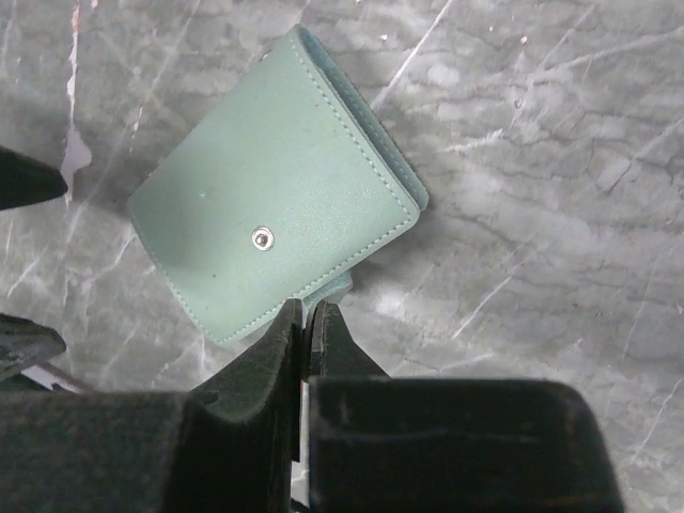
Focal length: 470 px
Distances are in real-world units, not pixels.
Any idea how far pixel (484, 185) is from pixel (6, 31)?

21.7 centimetres.

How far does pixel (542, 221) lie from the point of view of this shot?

15.5 centimetres.

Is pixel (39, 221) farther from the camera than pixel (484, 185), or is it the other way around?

Pixel (39, 221).

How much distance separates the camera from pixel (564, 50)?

13.9 centimetres.

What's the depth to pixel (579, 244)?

15.4 centimetres.

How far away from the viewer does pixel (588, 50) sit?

13.7 centimetres.

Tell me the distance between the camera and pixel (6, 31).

20.2 centimetres.

